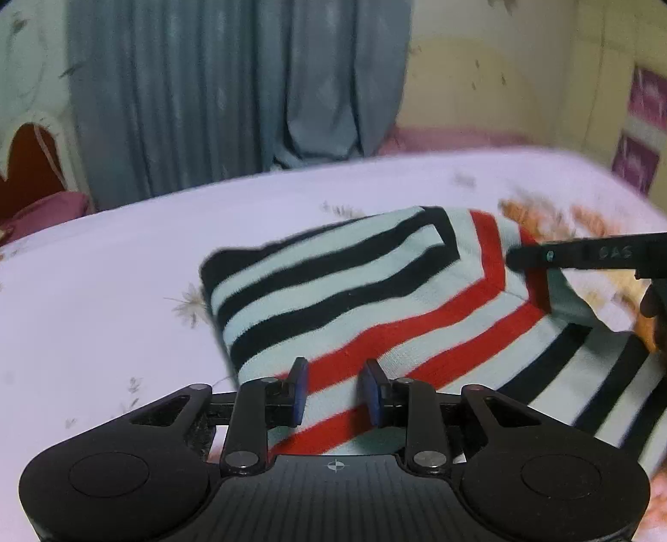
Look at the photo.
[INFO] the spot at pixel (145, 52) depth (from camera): 863 mm.
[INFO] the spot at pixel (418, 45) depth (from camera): 1240 mm.
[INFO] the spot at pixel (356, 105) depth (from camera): 1305 mm.
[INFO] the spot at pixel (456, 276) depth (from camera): 233 mm.
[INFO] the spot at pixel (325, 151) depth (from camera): 1357 mm.
